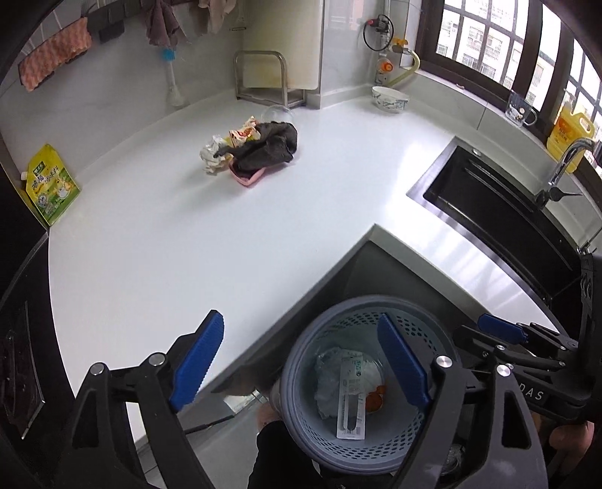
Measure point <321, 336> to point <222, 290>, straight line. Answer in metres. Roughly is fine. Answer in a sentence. The actual distance between point <321, 336> and point <222, 290> is close to 0.17 meters.
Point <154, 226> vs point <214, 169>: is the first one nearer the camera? Yes.
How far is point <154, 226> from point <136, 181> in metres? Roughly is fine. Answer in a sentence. The real-world distance between point <154, 226> and point <136, 181> is approximately 0.16 meters.
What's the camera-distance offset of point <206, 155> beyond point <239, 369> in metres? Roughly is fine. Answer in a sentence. Compared with point <239, 369>, point <206, 155> is farther from the lens by 0.10 meters.
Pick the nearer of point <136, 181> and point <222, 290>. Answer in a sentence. Between point <136, 181> and point <222, 290>, the lens is nearest to point <222, 290>.
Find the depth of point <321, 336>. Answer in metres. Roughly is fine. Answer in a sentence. Point <321, 336> has a depth from the camera of 0.34 meters.
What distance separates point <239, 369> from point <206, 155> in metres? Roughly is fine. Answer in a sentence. Point <239, 369> and point <206, 155> are 0.32 meters apart.
